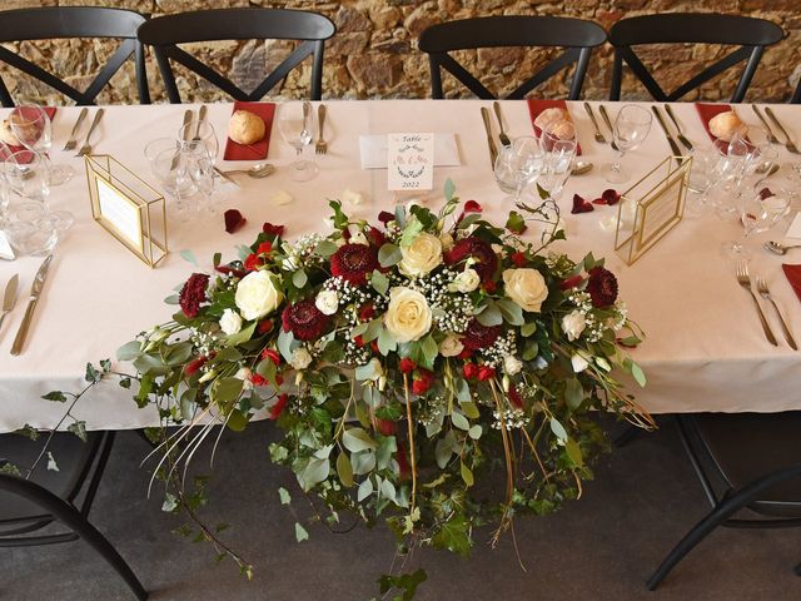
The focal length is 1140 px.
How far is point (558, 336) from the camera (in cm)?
194.5
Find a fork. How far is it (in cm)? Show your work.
Location: (756, 303)
Opposite edges: (739, 263), (775, 346)
Apparent size = sqrt((775 - 739)^2 + (346 - 263)^2) = 90 px
Actual size ≈ 17.5 cm
Distance = focal length * actual size / apparent size = 1140 * 17.5 / 90 = 221.7 cm
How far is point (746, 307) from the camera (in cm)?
217.9
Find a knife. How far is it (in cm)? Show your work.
Location: (31, 304)
Opposite edges: (14, 353), (49, 254)
Apparent size = sqrt((49 - 14)^2 + (353 - 254)^2) = 105 px
Actual size ≈ 19.9 cm
Distance = focal length * actual size / apparent size = 1140 * 19.9 / 105 = 216.1 cm
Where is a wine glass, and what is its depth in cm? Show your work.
Location: (38, 137)
Opposite edges: (19, 107), (65, 182)
Apparent size = sqrt((65 - 19)^2 + (182 - 107)^2) = 88 px
Actual size ≈ 18.7 cm
Distance = focal length * actual size / apparent size = 1140 * 18.7 / 88 = 242.2 cm
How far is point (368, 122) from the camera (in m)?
2.61
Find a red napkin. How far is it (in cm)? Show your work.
Location: (258, 145)
Opposite edges: (240, 159), (265, 103)
Apparent size = sqrt((265 - 240)^2 + (159 - 103)^2) = 61 px
Actual size ≈ 13.5 cm
Distance = focal length * actual size / apparent size = 1140 * 13.5 / 61 = 252.3 cm
